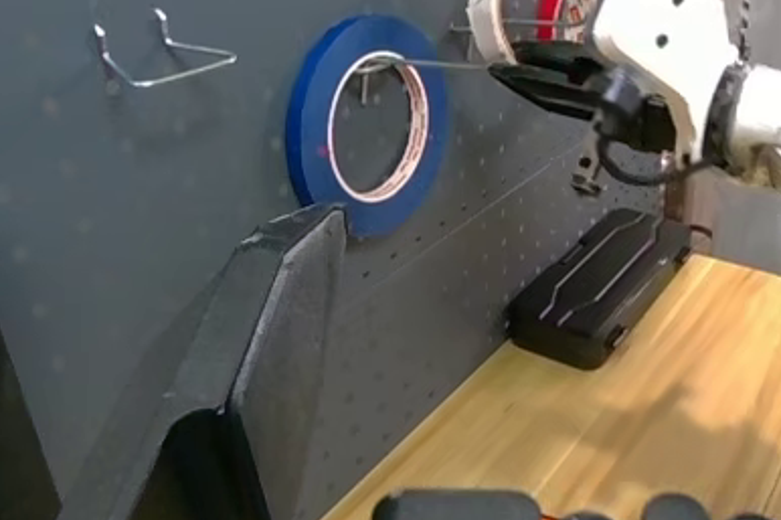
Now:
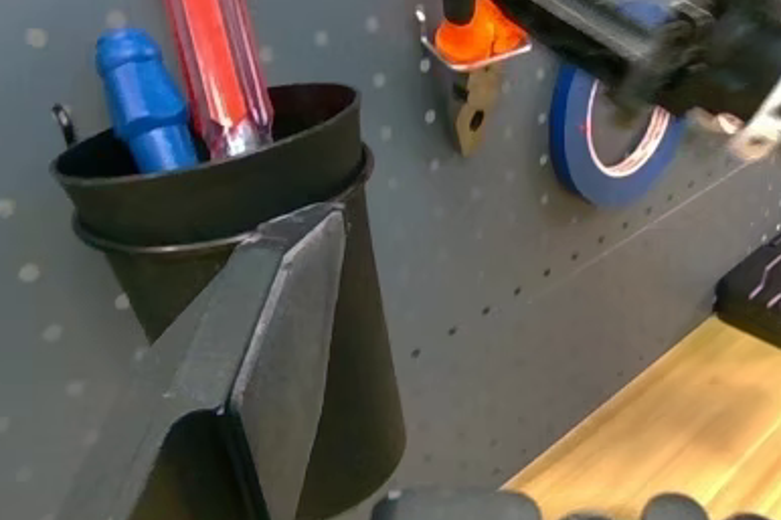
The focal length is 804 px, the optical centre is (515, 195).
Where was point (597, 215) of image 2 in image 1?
[360, 247]
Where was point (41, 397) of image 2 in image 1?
out of view
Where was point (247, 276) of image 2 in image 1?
on the gripper
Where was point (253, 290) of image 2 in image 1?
on the gripper
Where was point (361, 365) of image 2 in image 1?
out of view
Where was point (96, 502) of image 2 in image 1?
on the gripper
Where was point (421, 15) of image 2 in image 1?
[102, 30]
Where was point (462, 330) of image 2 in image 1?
hidden
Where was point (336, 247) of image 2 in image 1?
on the gripper
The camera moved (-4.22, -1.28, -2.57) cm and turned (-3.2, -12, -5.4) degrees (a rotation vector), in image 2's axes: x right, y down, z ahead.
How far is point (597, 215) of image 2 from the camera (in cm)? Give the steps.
Same point in image 1: (360, 247)
Lens distortion: small
Without the rotation = (360, 247) rotated by (3.2, 12, 5.4) degrees = (528, 195)
Shift in x = 528 - 597 = -69 px
Pixels from centre = 528 - 515 = 13 px
Depth = (focal length · move right - pixels from centre · move ahead) / shift = (804 · (-4.22) - 13 · (-2.57)) / (-69) = (-3392.88 - (-33.41)) / (-69) = -3359.47 / (-69) = 48.7 cm
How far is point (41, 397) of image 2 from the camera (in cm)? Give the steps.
Same point in image 1: out of view, so can't triangulate
Estimated depth ≈ 27.9 cm
